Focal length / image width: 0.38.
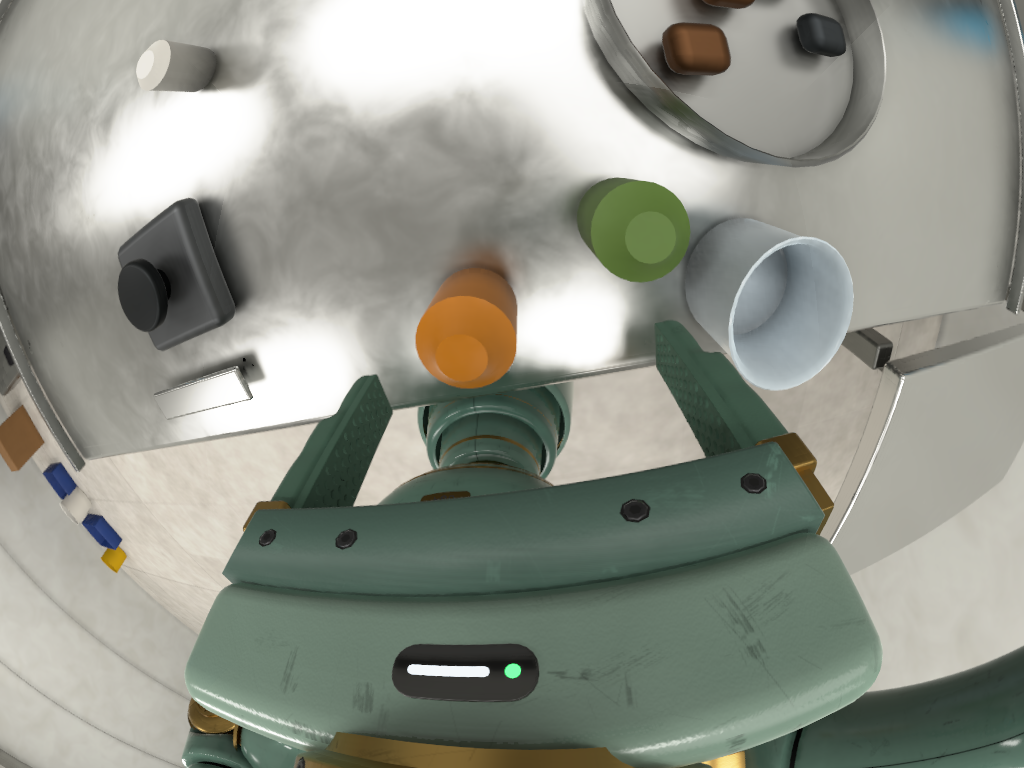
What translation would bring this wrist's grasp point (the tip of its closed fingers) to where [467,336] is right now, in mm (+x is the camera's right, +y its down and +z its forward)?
(-28, -23, 79)

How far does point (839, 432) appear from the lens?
1.463 m

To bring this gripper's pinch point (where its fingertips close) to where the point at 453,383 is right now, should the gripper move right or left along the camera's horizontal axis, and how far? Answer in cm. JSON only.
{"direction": "left", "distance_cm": 4.2}

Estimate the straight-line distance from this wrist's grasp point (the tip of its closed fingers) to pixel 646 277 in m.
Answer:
0.134

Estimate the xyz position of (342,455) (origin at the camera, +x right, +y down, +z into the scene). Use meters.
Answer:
(-0.055, 0.023, 0.118)

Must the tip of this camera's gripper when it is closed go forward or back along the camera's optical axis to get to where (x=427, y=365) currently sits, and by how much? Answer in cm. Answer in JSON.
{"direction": "forward", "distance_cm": 10.9}

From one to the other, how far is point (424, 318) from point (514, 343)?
0.061m

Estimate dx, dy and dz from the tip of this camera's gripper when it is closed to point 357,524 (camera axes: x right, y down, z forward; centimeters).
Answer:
(-3.0, 3.2, -8.6)

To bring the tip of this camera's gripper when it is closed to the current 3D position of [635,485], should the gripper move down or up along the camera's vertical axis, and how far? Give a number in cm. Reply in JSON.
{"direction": "down", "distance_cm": 2.2}

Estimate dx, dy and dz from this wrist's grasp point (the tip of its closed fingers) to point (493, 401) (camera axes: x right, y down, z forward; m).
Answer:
(-0.032, 0.035, 0.500)

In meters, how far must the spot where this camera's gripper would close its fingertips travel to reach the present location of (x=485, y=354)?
0.088

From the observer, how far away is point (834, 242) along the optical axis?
267 mm

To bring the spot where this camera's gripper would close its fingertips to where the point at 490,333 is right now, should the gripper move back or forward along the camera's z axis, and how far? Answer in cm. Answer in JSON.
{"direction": "forward", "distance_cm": 8.8}

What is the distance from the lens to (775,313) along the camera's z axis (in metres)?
0.301

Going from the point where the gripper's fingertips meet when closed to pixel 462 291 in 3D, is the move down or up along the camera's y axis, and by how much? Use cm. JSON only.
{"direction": "up", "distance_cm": 5.4}

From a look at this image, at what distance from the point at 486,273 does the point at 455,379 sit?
0.093m

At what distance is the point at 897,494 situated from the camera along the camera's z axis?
498 millimetres

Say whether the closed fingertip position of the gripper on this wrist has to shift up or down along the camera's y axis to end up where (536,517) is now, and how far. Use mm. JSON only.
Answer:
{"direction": "down", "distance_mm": 27}

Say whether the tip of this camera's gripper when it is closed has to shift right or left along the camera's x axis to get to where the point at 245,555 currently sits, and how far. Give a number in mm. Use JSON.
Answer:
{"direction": "left", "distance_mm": 56}

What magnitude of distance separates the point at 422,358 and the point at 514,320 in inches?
2.65
